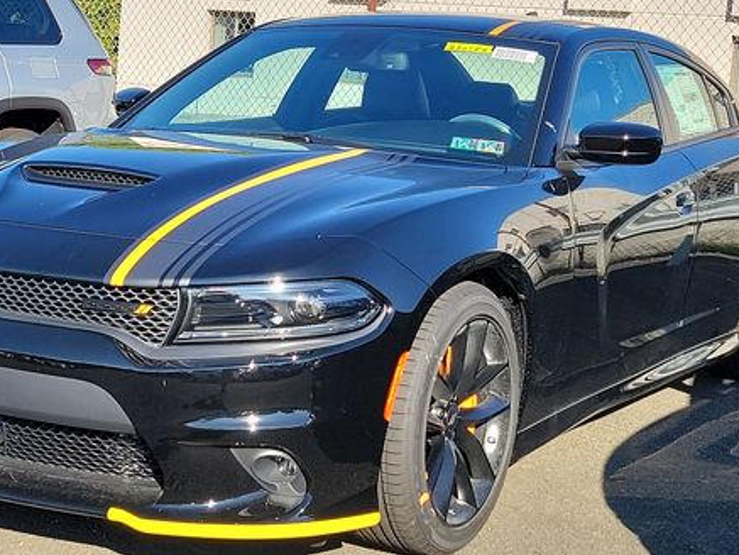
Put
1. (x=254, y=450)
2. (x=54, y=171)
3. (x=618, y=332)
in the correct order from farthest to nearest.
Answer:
(x=618, y=332)
(x=54, y=171)
(x=254, y=450)

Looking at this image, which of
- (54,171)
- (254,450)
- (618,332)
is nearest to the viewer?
(254,450)

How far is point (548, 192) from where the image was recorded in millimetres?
4318

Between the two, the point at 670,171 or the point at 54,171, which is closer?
the point at 54,171

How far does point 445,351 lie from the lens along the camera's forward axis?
3680mm

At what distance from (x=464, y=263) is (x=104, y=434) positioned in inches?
41.7

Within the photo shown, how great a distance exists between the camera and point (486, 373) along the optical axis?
3.98 meters

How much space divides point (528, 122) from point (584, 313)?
2.16ft

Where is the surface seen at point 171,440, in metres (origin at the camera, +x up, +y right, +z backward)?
(-0.39, -0.47, -3.30)

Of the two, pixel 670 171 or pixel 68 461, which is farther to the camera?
pixel 670 171

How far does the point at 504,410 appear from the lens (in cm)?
407

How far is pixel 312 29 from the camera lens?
5314mm

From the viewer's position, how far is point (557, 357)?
4.34 meters

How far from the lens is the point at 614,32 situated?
17.3ft

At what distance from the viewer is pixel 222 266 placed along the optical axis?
337cm

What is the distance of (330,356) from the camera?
131 inches

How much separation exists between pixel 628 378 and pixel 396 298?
1.65m

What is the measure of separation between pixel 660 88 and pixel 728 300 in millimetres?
907

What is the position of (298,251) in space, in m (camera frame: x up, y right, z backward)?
(0.06, -0.17, -3.42)

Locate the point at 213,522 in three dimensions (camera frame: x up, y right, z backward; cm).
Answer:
(-59, -37, -337)

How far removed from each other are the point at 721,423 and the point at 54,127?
4.67 metres

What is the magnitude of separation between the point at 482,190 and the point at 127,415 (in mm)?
1326

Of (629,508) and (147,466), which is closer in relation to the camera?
(147,466)
